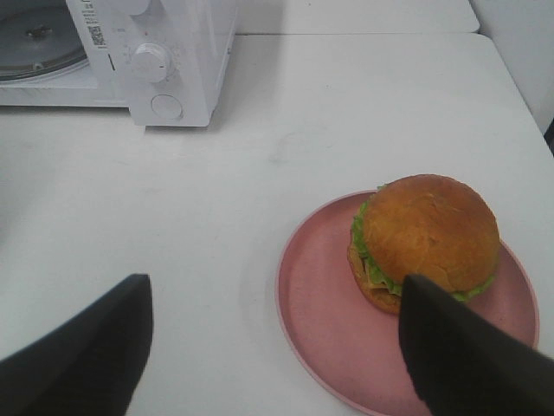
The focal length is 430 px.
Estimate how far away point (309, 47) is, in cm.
67.0
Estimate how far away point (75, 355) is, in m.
0.076
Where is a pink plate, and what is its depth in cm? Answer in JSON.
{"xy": [320, 303], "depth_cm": 37.2}
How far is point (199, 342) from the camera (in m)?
0.364
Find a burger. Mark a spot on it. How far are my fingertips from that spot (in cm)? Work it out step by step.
Where the fingertips would meet: pixel (277, 303), depth ≈ 12.0 cm
Burger: pixel (428, 238), depth ≈ 30.5 cm
Ahead = object depth − fingertip depth = 30.5 − 12.0 = 18.5 cm
Right of the fingertips ≈ 10.6 cm
Down from the fingertips ≈ 0.2 cm
Straight-line distance = √(ahead² + right² + down²) = √(18.5² + 10.6² + 0.2²) = 21.3 cm
